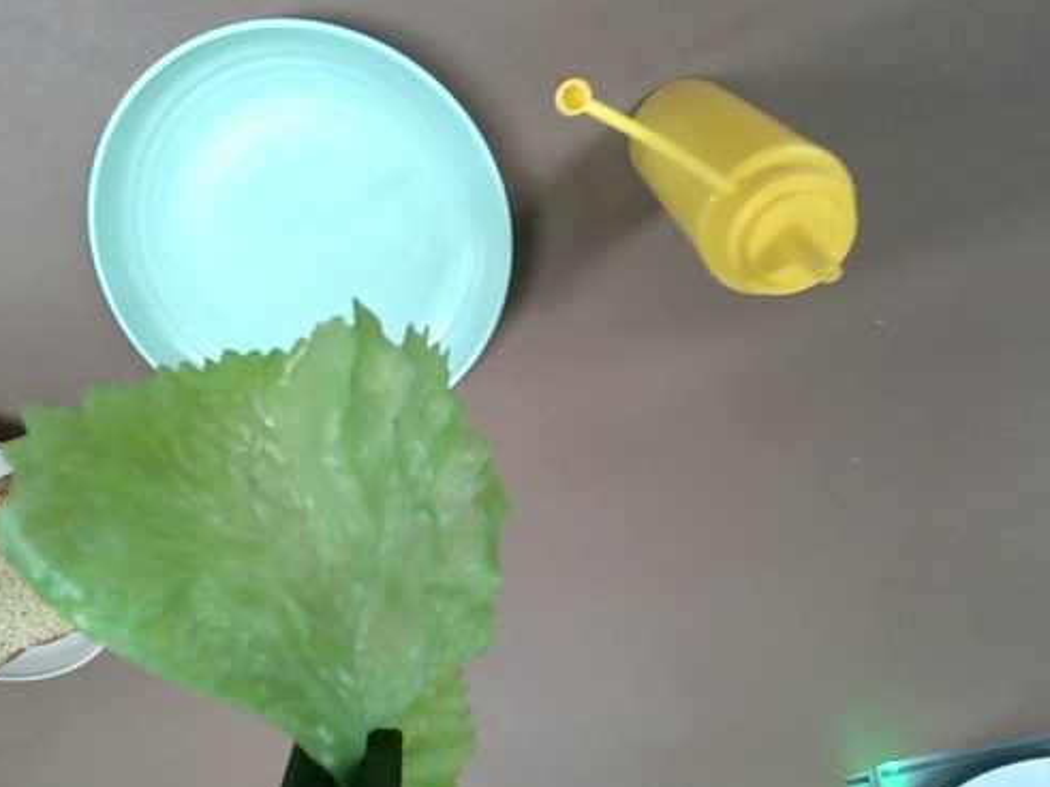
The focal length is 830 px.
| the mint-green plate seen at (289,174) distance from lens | 39 centimetres |
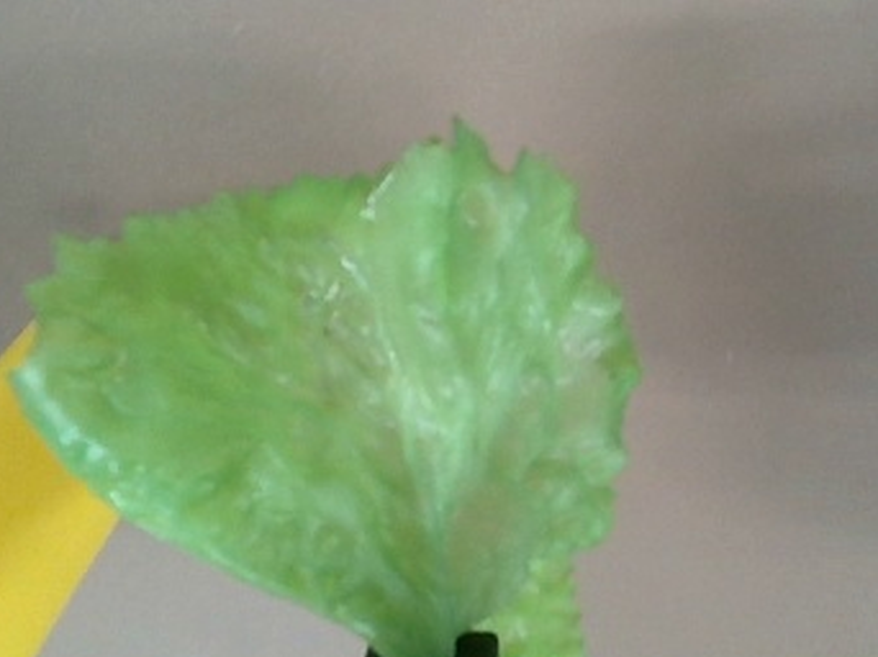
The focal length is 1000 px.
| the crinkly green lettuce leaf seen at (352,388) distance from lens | 14 centimetres |
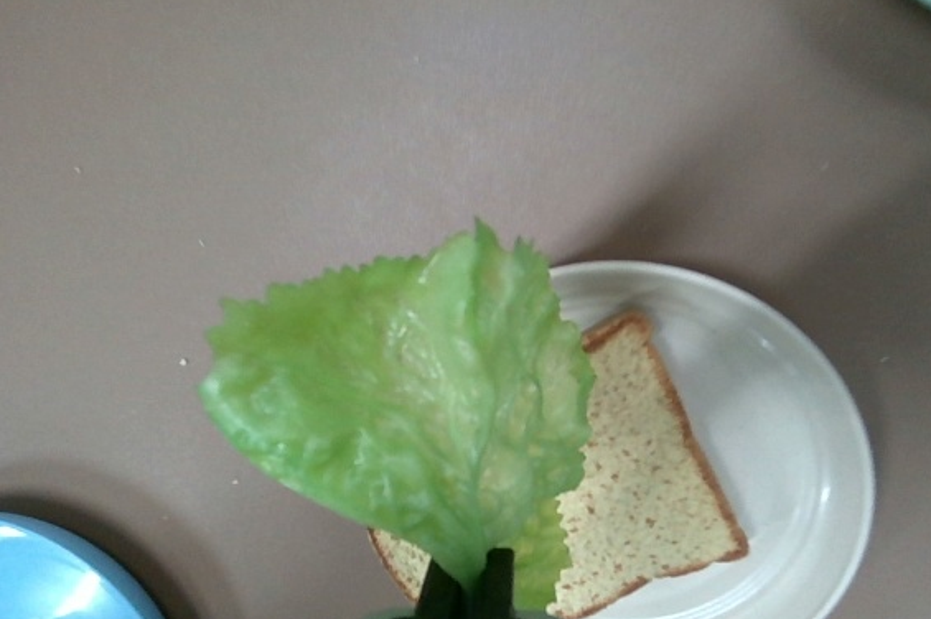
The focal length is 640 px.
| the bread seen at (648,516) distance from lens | 26 centimetres |
